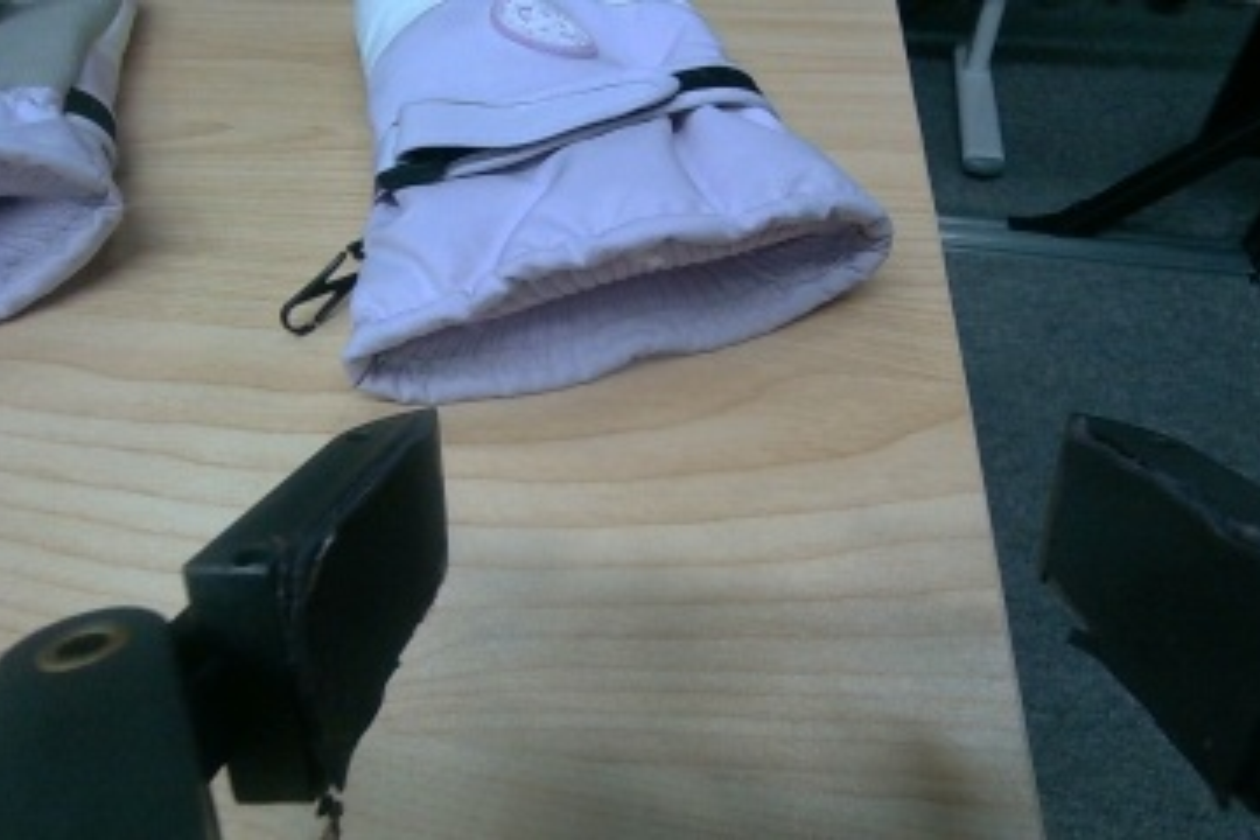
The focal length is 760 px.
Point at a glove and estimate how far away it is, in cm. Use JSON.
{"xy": [614, 225], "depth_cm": 15.3}
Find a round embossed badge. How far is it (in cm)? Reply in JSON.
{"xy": [558, 40], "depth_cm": 20.9}
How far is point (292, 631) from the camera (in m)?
0.06
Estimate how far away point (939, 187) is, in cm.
128.3
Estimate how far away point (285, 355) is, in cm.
17.7
